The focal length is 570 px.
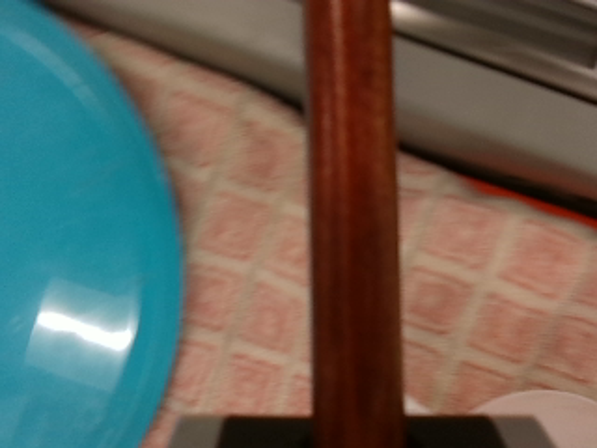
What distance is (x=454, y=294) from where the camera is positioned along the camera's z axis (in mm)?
162

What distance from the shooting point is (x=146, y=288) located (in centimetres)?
16.2

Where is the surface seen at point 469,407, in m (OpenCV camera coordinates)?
(0.047, 0.054, 0.167)

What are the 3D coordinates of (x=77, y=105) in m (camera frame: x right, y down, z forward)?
(-0.064, -0.032, 0.158)

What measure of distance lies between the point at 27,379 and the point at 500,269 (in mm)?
139

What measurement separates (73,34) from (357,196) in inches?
4.62

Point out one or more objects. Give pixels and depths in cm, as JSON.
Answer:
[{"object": "spoon", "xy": [349, 206], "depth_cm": 7.2}]

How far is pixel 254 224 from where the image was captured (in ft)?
0.560

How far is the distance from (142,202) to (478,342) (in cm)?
10.3

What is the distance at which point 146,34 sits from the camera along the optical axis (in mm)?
157

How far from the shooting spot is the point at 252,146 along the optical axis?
0.164m

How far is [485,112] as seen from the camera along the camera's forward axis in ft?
0.459

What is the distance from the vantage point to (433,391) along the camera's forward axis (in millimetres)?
167

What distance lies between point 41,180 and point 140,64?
43mm

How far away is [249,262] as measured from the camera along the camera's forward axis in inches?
6.82
